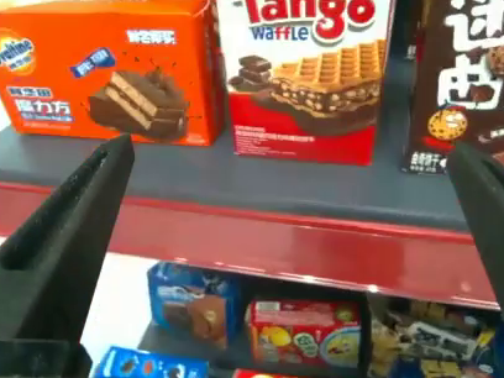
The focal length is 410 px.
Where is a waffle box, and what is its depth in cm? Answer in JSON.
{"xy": [304, 53], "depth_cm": 24.1}
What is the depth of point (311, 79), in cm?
24.9
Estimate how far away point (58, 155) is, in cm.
32.2
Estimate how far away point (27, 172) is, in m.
0.30
